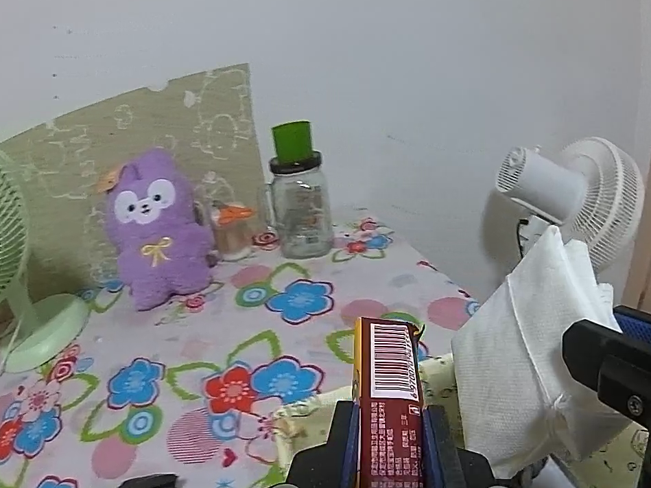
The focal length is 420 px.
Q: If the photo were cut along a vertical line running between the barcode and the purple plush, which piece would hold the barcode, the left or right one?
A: right
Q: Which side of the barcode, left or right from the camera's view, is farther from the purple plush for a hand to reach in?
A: right
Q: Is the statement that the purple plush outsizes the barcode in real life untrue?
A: no
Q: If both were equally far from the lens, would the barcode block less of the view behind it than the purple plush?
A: yes
